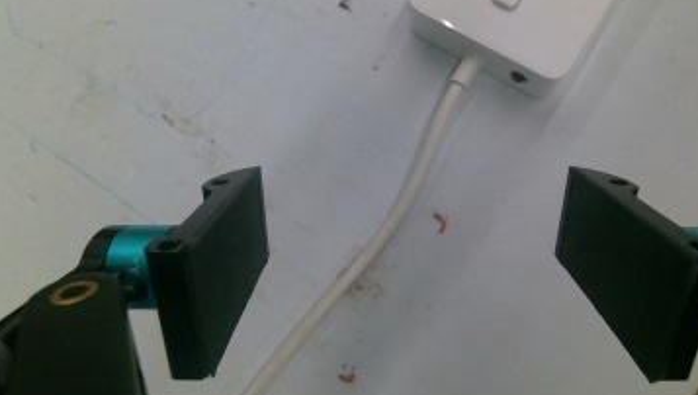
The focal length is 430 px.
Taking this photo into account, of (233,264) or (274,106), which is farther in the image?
(274,106)

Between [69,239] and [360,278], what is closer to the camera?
[360,278]

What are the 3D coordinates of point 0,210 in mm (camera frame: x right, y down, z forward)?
(-222, 8, 285)

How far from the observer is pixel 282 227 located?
0.242m

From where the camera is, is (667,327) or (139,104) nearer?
(667,327)

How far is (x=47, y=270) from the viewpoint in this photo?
27.4cm

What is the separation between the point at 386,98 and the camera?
235 millimetres

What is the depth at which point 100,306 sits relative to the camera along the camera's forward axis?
6.5cm

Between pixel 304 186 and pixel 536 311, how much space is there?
0.140 meters

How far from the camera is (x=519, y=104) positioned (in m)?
0.220

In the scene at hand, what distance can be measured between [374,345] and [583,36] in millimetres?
185

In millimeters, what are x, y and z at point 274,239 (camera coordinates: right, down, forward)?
(-41, 24, 243)

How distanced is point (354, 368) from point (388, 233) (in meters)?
0.074

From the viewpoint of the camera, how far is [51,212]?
27.6cm

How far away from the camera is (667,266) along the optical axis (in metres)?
0.072

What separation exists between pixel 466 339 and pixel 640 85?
159 millimetres

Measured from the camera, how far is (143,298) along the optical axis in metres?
0.081
